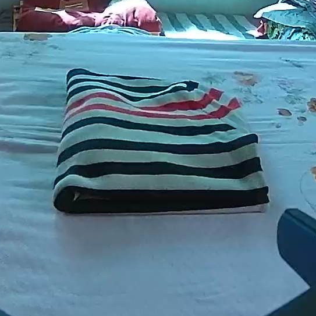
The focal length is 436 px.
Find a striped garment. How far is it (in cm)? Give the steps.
Pixel: (158, 147)
Edge pixels: (59, 141), (258, 145)
Span in the image = √((258 - 59)² + (145 - 141)²) = 199 px
Actual span ≈ 21.6 cm
Distance from the camera = focal length · actual span / span in the image = 436 · 21.6 / 199 = 47.3 cm
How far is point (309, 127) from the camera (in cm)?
58.8
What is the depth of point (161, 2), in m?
2.235
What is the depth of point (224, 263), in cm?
35.7
